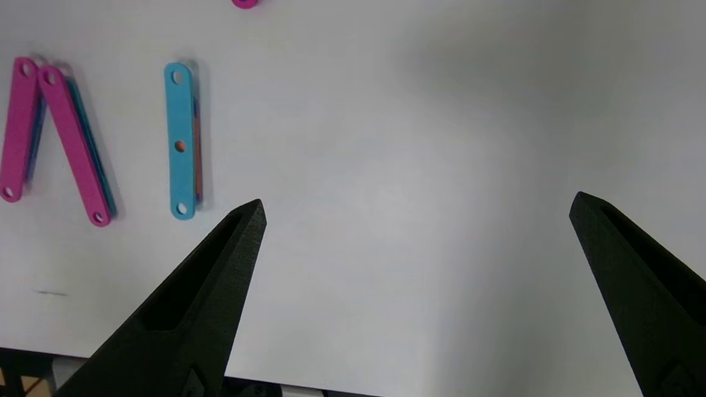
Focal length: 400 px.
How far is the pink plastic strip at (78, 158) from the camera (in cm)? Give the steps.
Actual span ≈ 12.9 cm
Opposite edges: (47, 66), (102, 226)
Span in the image = √((102 - 47)² + (226 - 66)²) = 169 px
Distance from the camera = focal length × actual span / span in the image = 400 × 12.9 / 169 = 30.5 cm
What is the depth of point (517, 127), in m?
0.27
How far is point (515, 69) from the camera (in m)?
0.26
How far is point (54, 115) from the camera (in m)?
0.31
